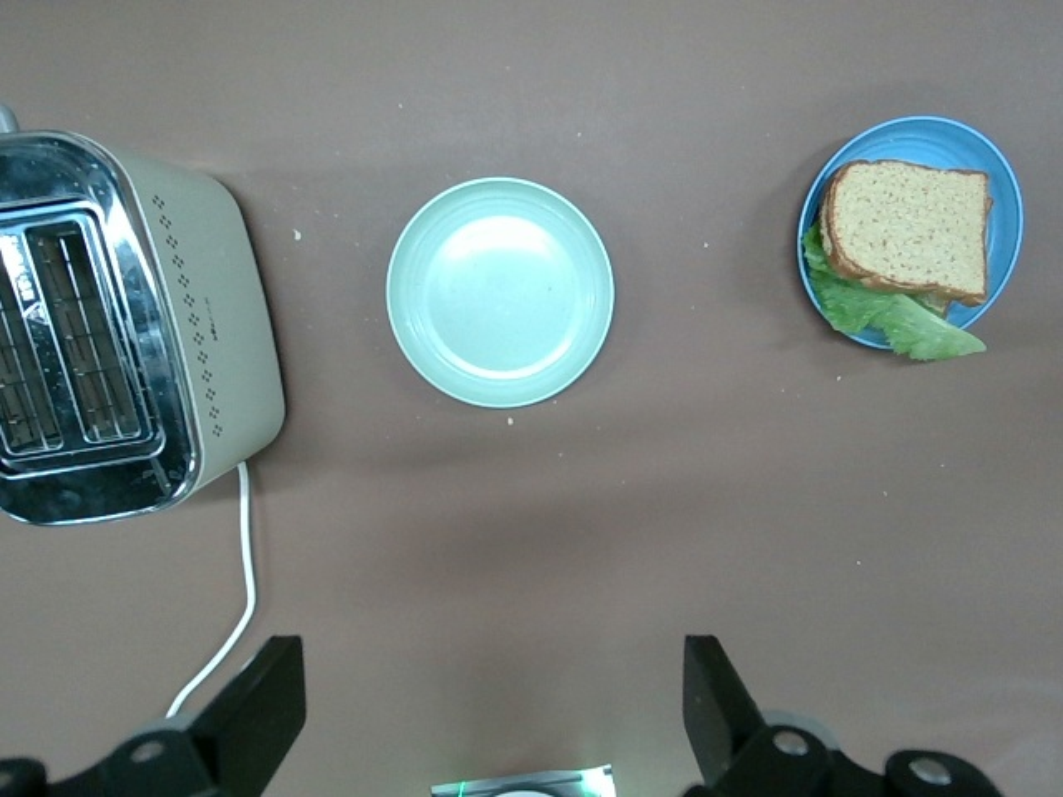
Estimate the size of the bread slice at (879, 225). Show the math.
Physical size ≈ 14.2 cm
Edges: (821, 218), (986, 239)
Size in pixels = sqrt((986 - 821)^2 + (239 - 218)^2) = 166 px
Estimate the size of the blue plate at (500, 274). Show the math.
Physical size ≈ 20.0 cm
Edges: (500, 178), (500, 407)
Size in pixels = 407 - 178 = 229 px
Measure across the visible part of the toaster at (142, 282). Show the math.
Physical size ≈ 23.8 cm
Edges: (142, 156), (142, 512)
Size in pixels = 512 - 156 = 356 px
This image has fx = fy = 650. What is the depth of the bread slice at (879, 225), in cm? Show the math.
Depth = focal length * physical size / size in pixels = 650 * 14.2 / 166 = 55.6 cm
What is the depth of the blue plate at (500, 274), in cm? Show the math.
Depth = focal length * physical size / size in pixels = 650 * 20.0 / 229 = 56.8 cm
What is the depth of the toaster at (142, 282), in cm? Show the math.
Depth = focal length * physical size / size in pixels = 650 * 23.8 / 356 = 43.5 cm
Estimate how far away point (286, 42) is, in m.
0.54
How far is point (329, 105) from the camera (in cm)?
55.0
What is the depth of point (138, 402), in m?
0.42
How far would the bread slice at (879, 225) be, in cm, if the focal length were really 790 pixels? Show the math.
Depth = focal length * physical size / size in pixels = 790 * 14.2 / 166 = 67.6 cm
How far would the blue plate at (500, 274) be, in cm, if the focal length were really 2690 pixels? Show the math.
Depth = focal length * physical size / size in pixels = 2690 * 20.0 / 229 = 234.9 cm
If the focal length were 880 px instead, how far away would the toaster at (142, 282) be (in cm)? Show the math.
Depth = focal length * physical size / size in pixels = 880 * 23.8 / 356 = 58.8 cm
